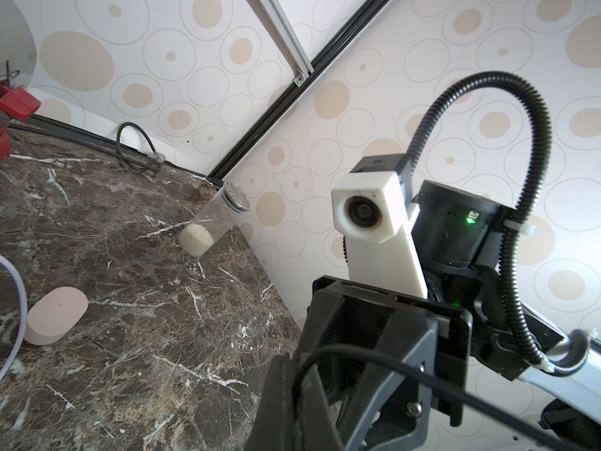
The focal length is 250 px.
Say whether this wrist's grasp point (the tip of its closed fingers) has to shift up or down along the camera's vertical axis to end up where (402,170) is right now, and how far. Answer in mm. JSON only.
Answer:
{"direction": "up", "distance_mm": 78}

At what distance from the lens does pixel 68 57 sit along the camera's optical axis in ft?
1.385

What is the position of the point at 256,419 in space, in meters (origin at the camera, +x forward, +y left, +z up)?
(0.065, 0.012, -0.047)

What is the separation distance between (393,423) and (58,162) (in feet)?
1.808

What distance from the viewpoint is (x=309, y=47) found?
69.4cm

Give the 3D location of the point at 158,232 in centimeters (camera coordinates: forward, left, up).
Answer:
(48.1, 27.9, -1.3)

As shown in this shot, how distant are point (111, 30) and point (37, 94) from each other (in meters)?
0.173

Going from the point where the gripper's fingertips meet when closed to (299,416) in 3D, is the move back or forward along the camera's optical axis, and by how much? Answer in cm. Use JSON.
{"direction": "back", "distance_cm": 2.6}

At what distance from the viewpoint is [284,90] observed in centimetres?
76.5

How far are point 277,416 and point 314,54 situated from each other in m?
0.832

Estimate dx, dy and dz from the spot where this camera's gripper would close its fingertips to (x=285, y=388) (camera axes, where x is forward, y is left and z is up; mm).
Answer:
(-21, 1, 5)

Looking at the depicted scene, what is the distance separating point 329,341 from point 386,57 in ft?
2.525

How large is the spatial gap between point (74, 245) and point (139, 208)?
153mm

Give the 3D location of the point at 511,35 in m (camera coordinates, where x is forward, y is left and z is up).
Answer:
(0.601, -0.485, 0.409)

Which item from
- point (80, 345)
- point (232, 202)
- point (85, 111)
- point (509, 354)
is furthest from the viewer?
point (85, 111)

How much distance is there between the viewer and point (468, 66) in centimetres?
62.8

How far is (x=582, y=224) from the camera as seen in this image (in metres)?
0.551

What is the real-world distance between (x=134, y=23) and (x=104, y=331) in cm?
48.2

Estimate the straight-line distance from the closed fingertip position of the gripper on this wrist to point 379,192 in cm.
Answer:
8.4

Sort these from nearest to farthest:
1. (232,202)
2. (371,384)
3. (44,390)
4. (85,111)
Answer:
(371,384) < (44,390) < (232,202) < (85,111)

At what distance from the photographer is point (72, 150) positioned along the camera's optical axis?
16.96 inches

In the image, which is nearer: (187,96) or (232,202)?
(232,202)

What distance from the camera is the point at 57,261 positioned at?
309mm

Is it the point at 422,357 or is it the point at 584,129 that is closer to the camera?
the point at 422,357

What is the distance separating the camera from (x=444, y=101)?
15.5 cm

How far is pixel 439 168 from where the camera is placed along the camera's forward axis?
644 millimetres

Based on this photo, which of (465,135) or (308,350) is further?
(465,135)
